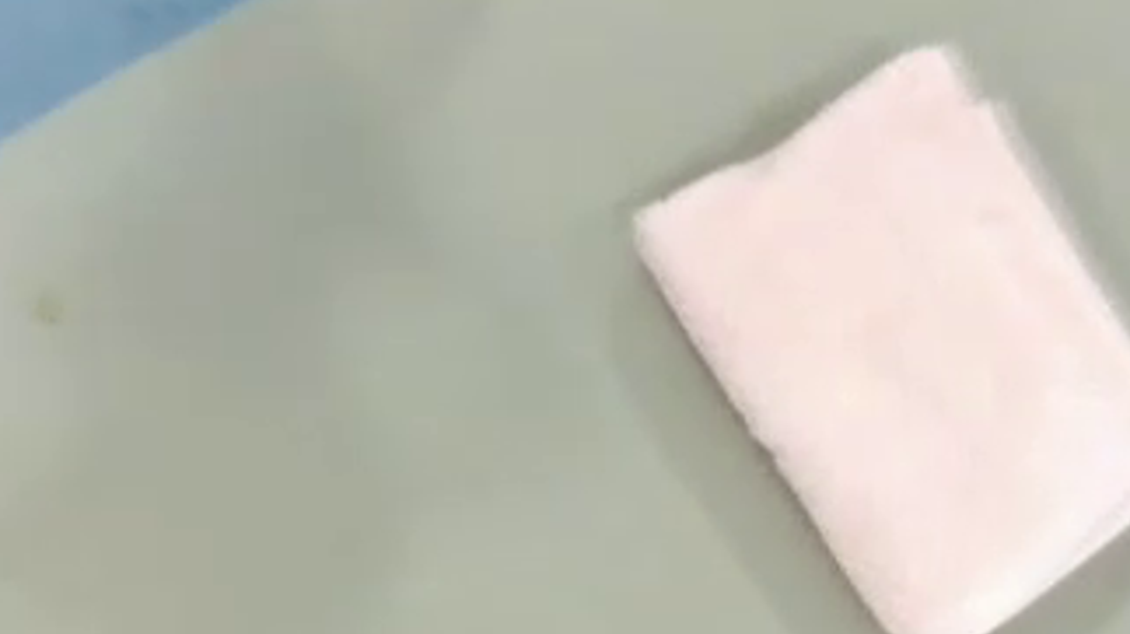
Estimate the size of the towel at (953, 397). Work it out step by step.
Actual size: about 25.2 cm
Endpoints: (791, 136), (1065, 576)
Size in the image = sqrt((1065 - 791)^2 + (576 - 136)^2) = 518 px
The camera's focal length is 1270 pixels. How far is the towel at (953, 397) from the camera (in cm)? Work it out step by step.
Depth = focal length * actual size / size in the image = 1270 * 25.2 / 518 = 61.8 cm
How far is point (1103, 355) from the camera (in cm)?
59.7
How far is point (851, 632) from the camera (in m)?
0.627
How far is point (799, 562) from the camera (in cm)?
63.3
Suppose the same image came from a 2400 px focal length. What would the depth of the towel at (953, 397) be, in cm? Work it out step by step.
Depth = focal length * actual size / size in the image = 2400 * 25.2 / 518 = 116.8 cm
